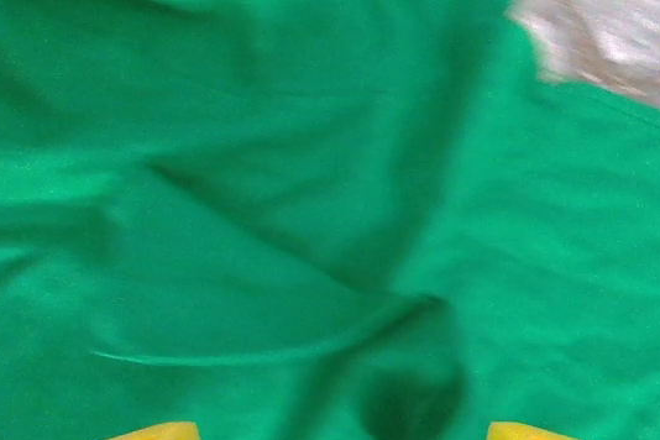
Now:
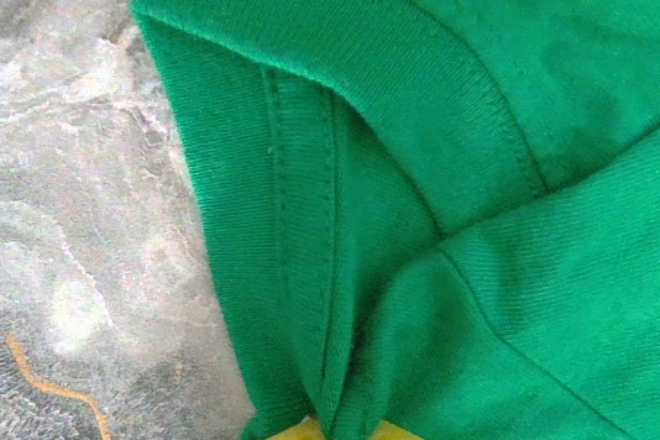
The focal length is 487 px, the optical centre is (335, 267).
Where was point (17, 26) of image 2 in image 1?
out of view
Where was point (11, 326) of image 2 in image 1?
out of view
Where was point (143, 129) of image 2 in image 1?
out of view
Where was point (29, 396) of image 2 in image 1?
out of view
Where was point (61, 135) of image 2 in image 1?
out of view
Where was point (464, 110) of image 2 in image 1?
out of view
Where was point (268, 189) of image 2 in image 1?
out of view
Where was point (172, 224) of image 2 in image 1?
out of view
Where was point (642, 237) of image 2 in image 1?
out of view
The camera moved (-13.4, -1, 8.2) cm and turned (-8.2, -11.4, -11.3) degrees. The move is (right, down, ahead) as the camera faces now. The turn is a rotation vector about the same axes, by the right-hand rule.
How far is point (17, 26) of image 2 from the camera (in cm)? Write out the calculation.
Match in image 1: out of view, so can't triangulate
Depth by eye ≈ 7.8 cm
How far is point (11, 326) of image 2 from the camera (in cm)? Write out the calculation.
Match in image 1: out of view, so can't triangulate
Depth by eye ≈ 8.9 cm
